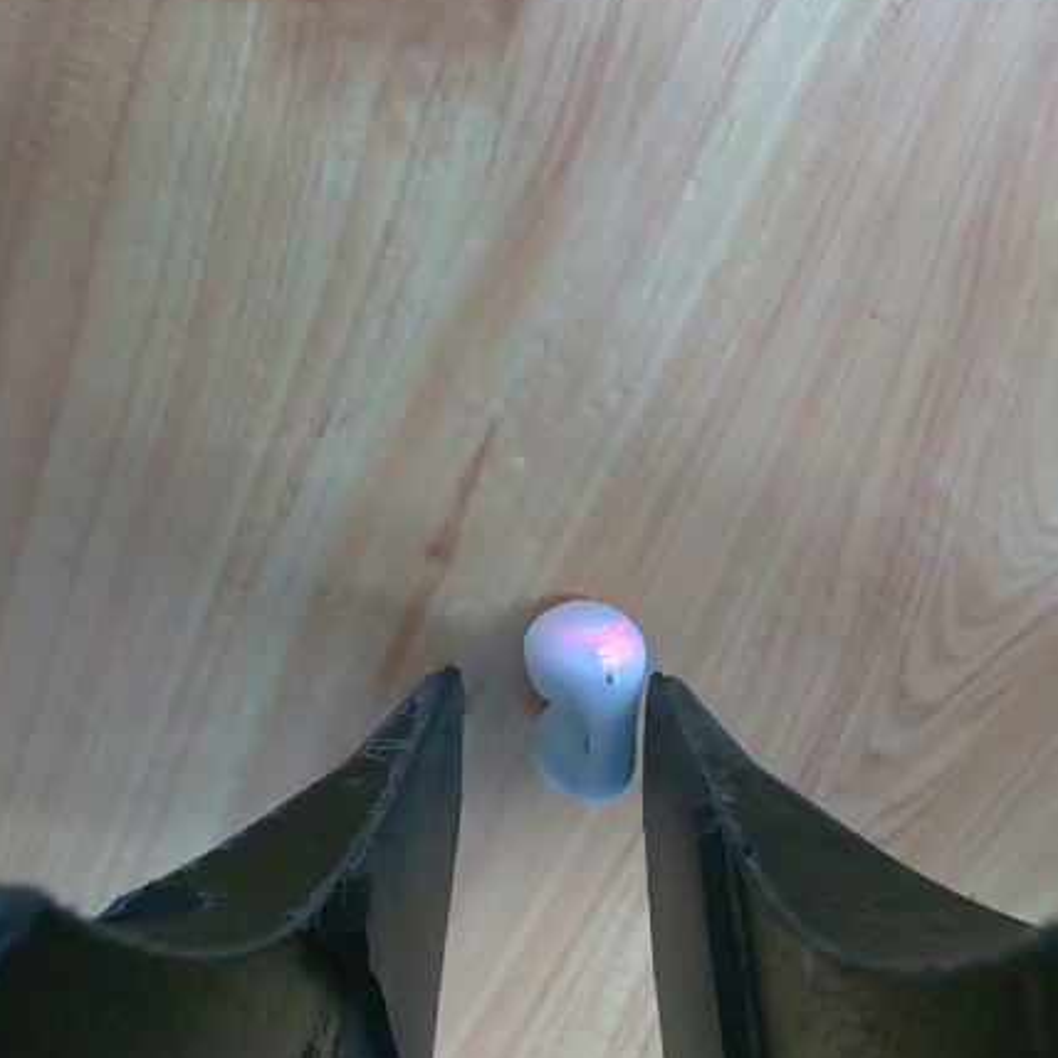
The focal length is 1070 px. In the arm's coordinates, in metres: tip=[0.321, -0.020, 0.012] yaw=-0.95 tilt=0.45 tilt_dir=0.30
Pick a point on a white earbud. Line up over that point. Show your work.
White earbud: at (584, 643)
Where the gripper would land: (553, 691)
Offset right in the image ≈ 0.004 m
Offset up in the image ≈ 0.008 m
Image right, in the arm's axes = (cos(yaw), sin(yaw)) = (cos(-0.95), sin(-0.95)) = (0.582, -0.813)
Image up, in the arm's axes = (-sin(yaw), cos(yaw)) = (0.813, 0.582)
Move = offset right * image right + offset up * image up = 0.004 * (0.582, -0.813) + 0.008 * (0.813, 0.582) = (0.009, 0.001) m
Target = tip + move = (0.321, -0.020) + (0.009, 0.001) = (0.330, -0.019) m
Distance to move = sqrt(0.009^2 + 0.001^2) = 0.009 m
Lined up to begin with (within 0.02 m)? 0.009 < 0.02, so yes
